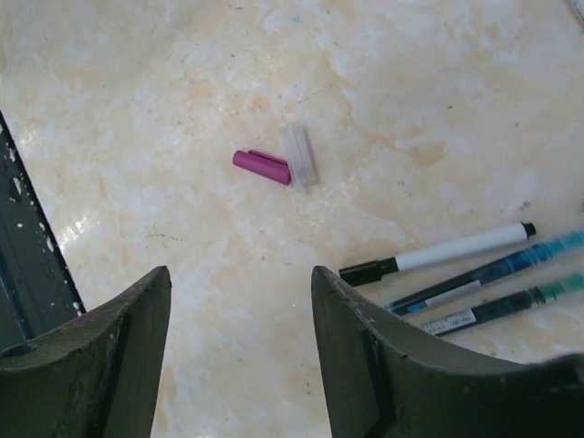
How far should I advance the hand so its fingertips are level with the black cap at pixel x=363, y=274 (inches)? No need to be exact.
2 in
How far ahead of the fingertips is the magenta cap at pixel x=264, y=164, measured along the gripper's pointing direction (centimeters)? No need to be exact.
11 cm
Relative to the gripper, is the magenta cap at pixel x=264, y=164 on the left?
nope
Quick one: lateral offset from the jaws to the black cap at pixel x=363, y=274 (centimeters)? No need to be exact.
right: 7 cm
